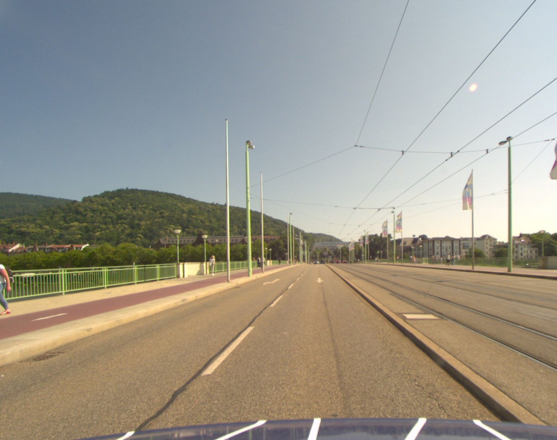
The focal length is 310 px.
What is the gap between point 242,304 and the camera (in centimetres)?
1145

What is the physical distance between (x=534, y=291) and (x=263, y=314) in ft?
38.3

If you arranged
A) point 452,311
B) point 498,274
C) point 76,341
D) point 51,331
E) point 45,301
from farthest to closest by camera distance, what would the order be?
point 498,274
point 45,301
point 452,311
point 51,331
point 76,341

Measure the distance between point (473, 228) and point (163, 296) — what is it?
2850cm

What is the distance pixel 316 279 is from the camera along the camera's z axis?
2284cm

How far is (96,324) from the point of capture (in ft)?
26.0

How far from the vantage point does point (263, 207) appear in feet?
104

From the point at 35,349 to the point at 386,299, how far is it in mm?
9360

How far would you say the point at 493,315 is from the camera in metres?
7.06

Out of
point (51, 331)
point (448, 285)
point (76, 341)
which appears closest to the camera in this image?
point (76, 341)

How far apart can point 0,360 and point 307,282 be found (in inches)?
641

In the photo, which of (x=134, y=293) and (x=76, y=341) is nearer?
(x=76, y=341)

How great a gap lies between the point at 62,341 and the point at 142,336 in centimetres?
141

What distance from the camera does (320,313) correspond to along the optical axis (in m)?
8.91

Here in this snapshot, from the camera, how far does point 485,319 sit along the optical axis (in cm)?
670

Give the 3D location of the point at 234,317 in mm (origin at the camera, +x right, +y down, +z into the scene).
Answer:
(-1227, 2838, 8995)

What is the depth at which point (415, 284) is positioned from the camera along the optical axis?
15390 millimetres

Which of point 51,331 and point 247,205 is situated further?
point 247,205

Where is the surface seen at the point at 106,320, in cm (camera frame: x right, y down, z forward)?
(-437, 263, 837)

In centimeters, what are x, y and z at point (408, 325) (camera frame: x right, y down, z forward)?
(291, 233, 641)

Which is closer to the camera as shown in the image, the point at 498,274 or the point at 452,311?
the point at 452,311

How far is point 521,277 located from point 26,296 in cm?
2759

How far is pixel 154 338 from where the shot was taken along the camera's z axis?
705 cm
